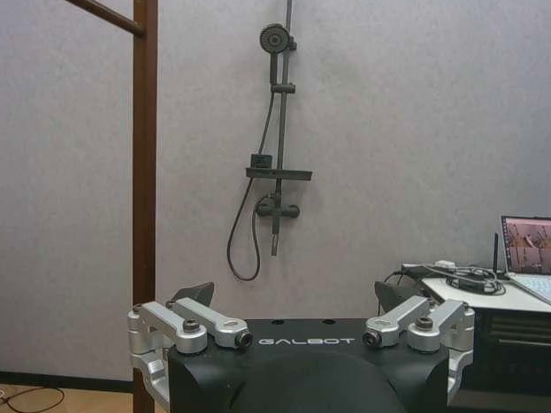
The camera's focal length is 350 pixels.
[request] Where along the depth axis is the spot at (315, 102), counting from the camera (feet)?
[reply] 5.0 feet.
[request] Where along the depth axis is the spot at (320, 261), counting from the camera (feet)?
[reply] 5.2 feet.
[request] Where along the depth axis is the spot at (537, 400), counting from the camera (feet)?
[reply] 4.4 feet.
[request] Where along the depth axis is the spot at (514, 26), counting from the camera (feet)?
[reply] 4.8 feet.
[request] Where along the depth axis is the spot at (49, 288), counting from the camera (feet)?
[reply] 5.4 feet.
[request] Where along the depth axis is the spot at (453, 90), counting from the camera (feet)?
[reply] 4.9 feet.
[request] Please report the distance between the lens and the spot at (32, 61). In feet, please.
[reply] 5.2 feet.
